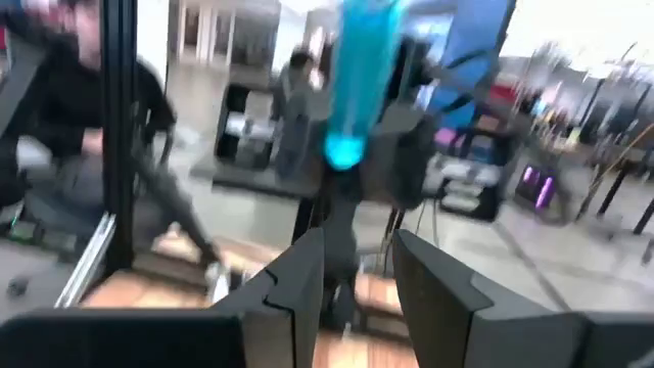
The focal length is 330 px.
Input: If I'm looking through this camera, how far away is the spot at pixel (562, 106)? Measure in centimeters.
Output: Roughly 401.3 centimeters
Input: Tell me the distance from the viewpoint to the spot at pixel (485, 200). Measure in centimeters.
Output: Roughly 20.4 centimeters
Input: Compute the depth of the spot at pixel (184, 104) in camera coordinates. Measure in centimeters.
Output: Roughly 388.1 centimeters
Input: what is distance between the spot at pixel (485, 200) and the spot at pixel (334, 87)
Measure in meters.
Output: Roughly 0.133 meters
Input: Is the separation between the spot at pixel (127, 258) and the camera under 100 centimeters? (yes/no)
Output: Yes
